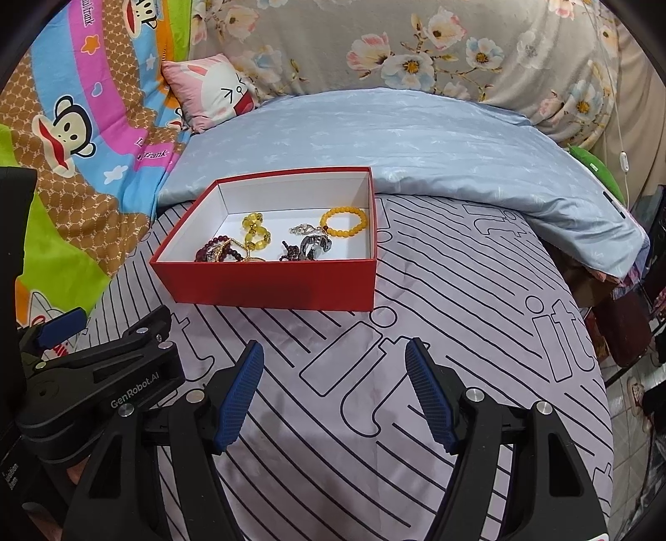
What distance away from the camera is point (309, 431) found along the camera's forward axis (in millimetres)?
172

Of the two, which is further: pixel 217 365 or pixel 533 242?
pixel 533 242

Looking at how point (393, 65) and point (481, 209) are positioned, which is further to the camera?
point (393, 65)

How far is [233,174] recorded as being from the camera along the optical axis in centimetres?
41.0

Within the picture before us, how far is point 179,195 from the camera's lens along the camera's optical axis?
1.343ft

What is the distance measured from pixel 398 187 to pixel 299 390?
313 mm

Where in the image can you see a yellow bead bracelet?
(255, 231)

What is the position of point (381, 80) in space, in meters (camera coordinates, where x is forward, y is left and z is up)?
(0.831, -0.199, 0.833)

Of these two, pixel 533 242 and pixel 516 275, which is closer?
pixel 516 275

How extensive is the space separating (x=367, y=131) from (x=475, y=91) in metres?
0.740

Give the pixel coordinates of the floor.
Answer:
(624, 374)

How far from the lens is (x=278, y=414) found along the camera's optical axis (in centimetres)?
18.2

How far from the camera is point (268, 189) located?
349mm

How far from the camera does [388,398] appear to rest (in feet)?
0.606

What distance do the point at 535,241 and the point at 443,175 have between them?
0.585 ft

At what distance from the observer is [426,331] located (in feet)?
0.726

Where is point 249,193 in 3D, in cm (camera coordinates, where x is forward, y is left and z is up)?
(35.4, 12.7, 12.9)

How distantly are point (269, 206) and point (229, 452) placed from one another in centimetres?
32.6

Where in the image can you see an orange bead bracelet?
(345, 223)

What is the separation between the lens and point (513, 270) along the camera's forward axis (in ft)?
0.850
